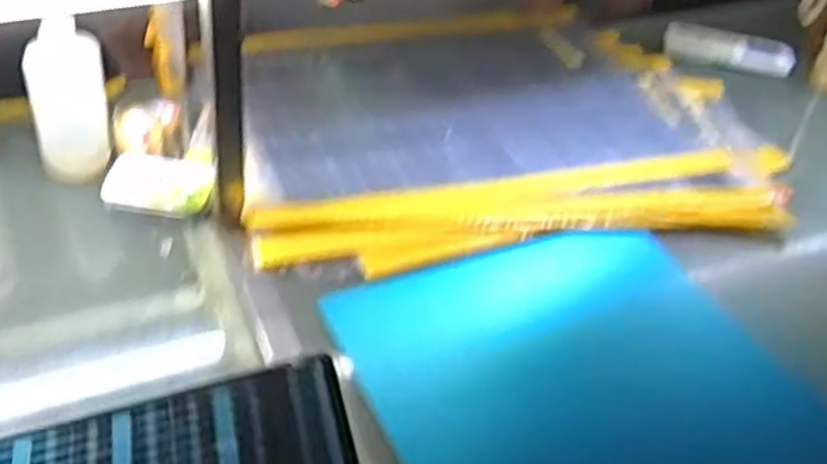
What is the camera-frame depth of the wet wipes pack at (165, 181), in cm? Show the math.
Opposite edges: (102, 182), (215, 190)
Real size parallel to the image plane ≈ 11.9 cm
Apparent size = √((215 − 102)² + (190 − 182)²) = 113 px
Focal length ≈ 840 px
Depth = focal length × real size / apparent size = 840 × 11.9 / 113 = 88.5 cm
